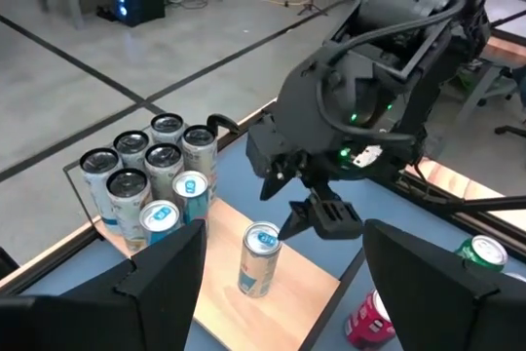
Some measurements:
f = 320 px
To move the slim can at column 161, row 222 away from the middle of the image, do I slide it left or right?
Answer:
left
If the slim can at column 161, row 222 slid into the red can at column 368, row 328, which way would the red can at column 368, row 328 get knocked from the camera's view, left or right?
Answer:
right
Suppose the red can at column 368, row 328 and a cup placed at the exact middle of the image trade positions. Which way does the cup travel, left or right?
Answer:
right
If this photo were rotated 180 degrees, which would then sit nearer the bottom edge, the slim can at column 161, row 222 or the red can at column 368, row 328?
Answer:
the slim can
